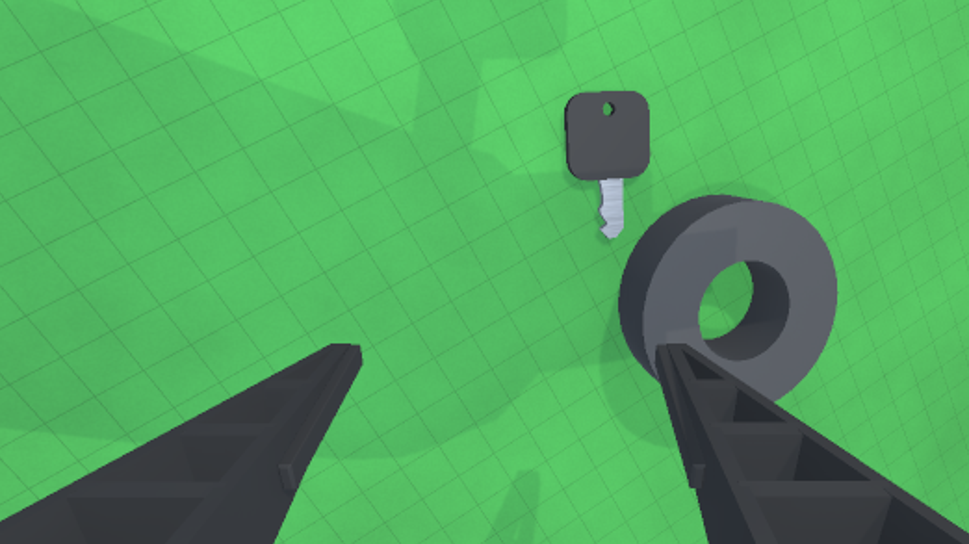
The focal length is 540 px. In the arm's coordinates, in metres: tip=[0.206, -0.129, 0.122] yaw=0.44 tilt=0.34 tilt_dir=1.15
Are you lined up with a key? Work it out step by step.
Key: pixel (607, 145)
Going straight down, the gripper lands at: (481, 296)
Offset right in the picture ≈ 0.039 m
Offset up in the picture ≈ 0.045 m
Picture right, in the arm's axes = (cos(yaw), sin(yaw)) = (cos(0.44), sin(0.44)) = (0.905, 0.426)
Picture up, in the arm's axes = (-sin(yaw), cos(yaw)) = (-0.426, 0.905)
Move = offset right * picture right + offset up * picture up = 0.039 * (0.905, 0.426) + 0.045 * (-0.426, 0.905) = (0.016, 0.057) m
New position = tip + move = (0.206, -0.129) + (0.016, 0.057) = (0.222, -0.072) m
Length of the move = sqrt(0.016^2 + 0.057^2) = 0.059 m
Lined up (within 0.02 m)? 0.059 >= 0.02, so no
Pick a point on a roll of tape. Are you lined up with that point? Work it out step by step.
Roll of tape: pixel (778, 288)
Going straight down, the gripper lands at: (481, 296)
Offset right in the picture ≈ 0.094 m
Offset up in the picture ≈ 0.000 m
Picture right, in the arm's axes = (cos(yaw), sin(yaw)) = (cos(0.44), sin(0.44)) = (0.905, 0.426)
Picture up, in the arm's axes = (-sin(yaw), cos(yaw)) = (-0.426, 0.905)
Move = offset right * picture right + offset up * picture up = 0.094 * (0.905, 0.426) + 0.000 * (-0.426, 0.905) = (0.085, 0.040) m
New position = tip + move = (0.206, -0.129) + (0.085, 0.040) = (0.291, -0.089) m
Length of the move = sqrt(0.085^2 + 0.040^2) = 0.094 m
Lined up (within 0.02 m)? 0.094 >= 0.02, so no
